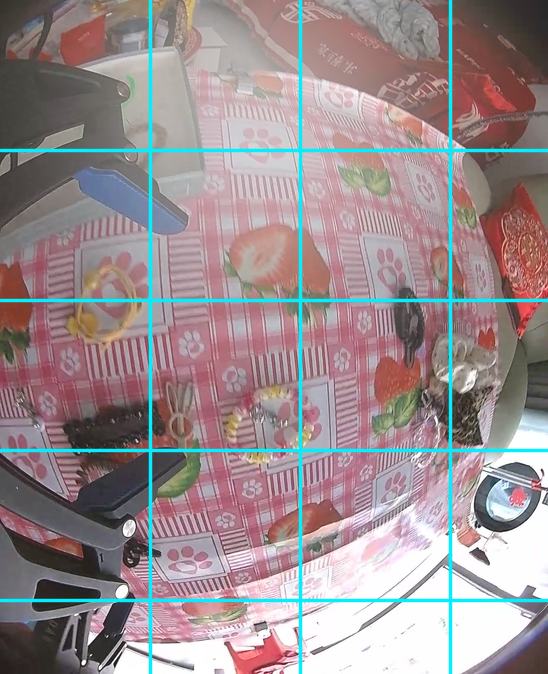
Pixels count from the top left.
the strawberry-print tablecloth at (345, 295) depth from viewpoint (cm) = 22
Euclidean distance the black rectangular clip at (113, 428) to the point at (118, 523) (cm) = 11
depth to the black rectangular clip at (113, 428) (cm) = 16
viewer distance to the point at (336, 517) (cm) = 22
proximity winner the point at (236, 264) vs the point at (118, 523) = point at (118, 523)
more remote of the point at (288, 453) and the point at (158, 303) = point at (288, 453)
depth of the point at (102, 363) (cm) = 16
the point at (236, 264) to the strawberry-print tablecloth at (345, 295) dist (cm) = 10
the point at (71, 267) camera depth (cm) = 15
